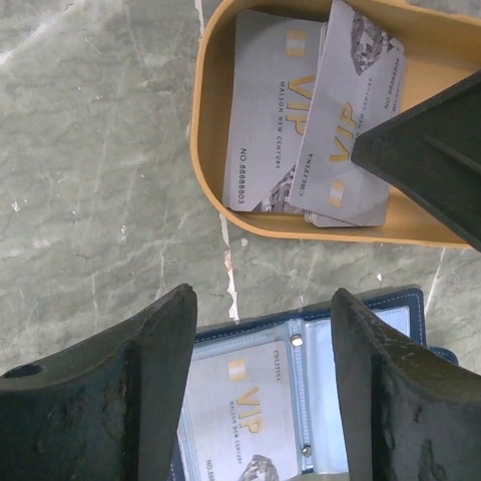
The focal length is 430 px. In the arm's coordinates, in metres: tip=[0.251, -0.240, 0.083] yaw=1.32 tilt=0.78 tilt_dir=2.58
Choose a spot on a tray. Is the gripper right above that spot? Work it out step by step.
Tray: at (454, 42)
Where the gripper would land: (225, 254)
Offset right in the image ≈ 0.106 m
Offset up in the image ≈ 0.105 m
Image right, in the arm's axes = (cos(yaw), sin(yaw)) = (cos(1.32), sin(1.32)) = (0.248, 0.969)
Image up, in the arm's axes = (-sin(yaw), cos(yaw)) = (-0.969, 0.248)
Move = offset right × image right + offset up × image up = 0.106 × (0.248, 0.969) + 0.105 × (-0.969, 0.248) = (-0.075, 0.129) m
Target = tip + move = (0.251, -0.240) + (-0.075, 0.129) = (0.176, -0.111) m
Length of the move = √((-0.075)² + 0.129²) = 0.149 m
Lined up (within 0.02 m)? 0.149 ≥ 0.02, so no
